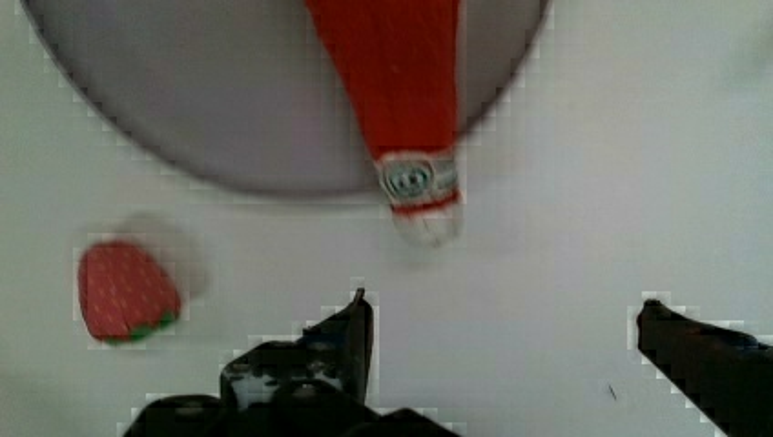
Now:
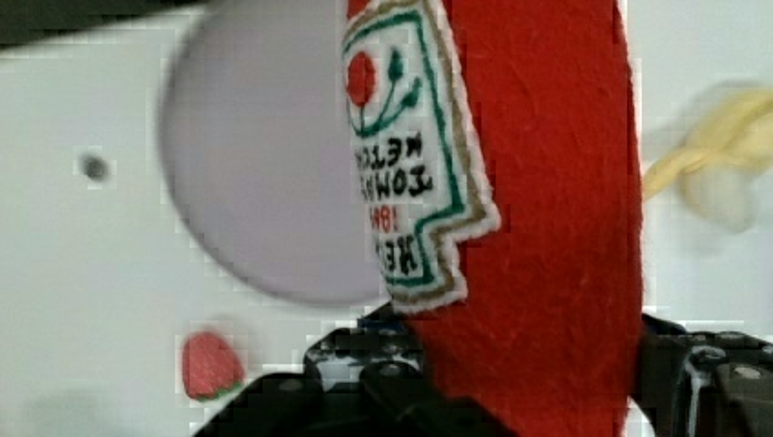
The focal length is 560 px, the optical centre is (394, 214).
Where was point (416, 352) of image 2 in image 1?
on the gripper
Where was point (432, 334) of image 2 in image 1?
moved
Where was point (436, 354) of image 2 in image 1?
moved
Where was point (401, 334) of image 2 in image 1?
on the gripper
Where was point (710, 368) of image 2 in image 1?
on the gripper
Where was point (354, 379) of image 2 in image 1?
on the gripper
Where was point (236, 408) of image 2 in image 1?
on the gripper
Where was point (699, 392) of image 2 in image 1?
on the gripper
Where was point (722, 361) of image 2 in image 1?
on the gripper
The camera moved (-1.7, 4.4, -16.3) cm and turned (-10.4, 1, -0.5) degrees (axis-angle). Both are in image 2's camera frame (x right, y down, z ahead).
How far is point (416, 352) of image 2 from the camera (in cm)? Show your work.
Same point in image 1: it moves with the camera, so can't triangulate
Depth by eye: about 12.1 cm
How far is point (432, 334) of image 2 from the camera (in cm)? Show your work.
Same point in image 1: it moved, so can't triangulate
Depth by eye: about 12.9 cm
